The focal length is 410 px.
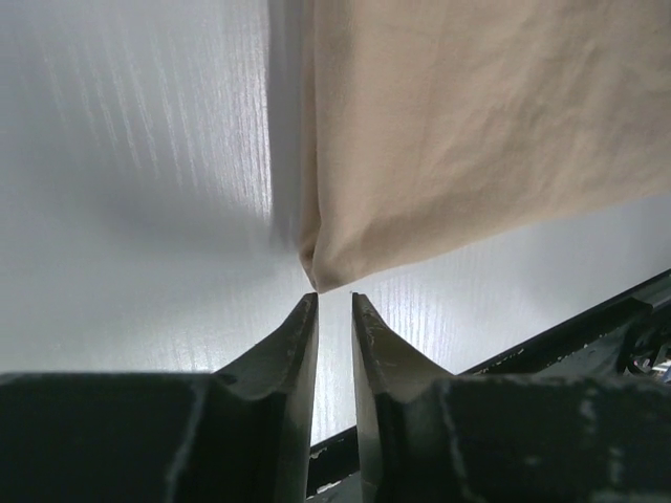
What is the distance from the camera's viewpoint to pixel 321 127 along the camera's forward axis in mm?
132

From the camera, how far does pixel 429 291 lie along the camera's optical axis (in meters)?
0.209

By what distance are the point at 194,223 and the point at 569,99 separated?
180mm

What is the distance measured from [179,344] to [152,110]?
8.2cm

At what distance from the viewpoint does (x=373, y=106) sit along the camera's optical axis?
0.456ft

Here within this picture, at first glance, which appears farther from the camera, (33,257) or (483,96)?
(483,96)

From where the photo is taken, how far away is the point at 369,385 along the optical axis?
0.072m

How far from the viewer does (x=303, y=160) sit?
144mm

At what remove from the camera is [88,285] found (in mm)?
125

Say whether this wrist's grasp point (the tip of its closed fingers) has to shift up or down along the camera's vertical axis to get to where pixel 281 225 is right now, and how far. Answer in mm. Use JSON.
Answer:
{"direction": "up", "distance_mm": 26}

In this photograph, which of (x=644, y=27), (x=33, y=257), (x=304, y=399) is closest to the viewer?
(x=304, y=399)

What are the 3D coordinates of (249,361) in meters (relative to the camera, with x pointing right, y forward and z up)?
(-0.019, 0.086, -0.024)

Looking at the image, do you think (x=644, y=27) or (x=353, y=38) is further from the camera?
(x=644, y=27)

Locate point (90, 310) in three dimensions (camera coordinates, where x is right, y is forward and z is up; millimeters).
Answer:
(-80, 129, -20)

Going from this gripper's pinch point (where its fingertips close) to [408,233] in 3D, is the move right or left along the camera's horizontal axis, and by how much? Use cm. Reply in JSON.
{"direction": "right", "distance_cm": 3.1}

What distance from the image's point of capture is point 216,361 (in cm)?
16.0

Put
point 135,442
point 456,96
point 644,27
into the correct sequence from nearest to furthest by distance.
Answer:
1. point 135,442
2. point 456,96
3. point 644,27

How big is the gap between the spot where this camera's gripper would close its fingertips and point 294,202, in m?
0.037

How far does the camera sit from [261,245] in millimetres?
150

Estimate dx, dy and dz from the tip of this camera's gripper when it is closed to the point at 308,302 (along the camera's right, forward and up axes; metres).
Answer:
(-0.008, -0.016, 0.000)

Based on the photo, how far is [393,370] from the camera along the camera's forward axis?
0.080m

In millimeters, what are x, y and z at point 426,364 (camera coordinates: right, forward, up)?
(18, 84, -24)

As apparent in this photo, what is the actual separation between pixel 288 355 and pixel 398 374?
0.082 feet

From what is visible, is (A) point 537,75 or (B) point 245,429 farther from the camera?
(A) point 537,75

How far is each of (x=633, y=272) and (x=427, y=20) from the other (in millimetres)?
297

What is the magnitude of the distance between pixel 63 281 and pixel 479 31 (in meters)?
0.167

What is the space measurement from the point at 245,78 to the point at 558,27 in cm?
13.7
